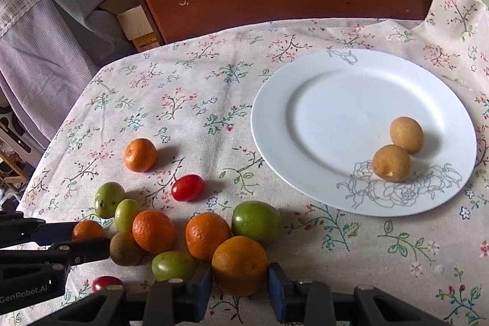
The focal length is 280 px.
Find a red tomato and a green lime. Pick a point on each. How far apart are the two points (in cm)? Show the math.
Red tomato: at (188, 187), depth ≈ 21.7 cm
Green lime: at (257, 220), depth ≈ 17.4 cm
Difference in the image plane ≈ 5.6 cm
Depth difference = 21.7 − 17.4 = 4.3 cm
Straight-line distance = √(difference in the image plane² + depth difference²) = √(5.6² + 4.3²) = 7.1 cm
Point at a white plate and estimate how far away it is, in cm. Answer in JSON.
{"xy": [324, 114], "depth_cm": 23.5}
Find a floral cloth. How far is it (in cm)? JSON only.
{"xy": [465, 261], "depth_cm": 14.1}
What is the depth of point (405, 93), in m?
0.224
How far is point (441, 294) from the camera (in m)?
0.136
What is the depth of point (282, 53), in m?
0.304
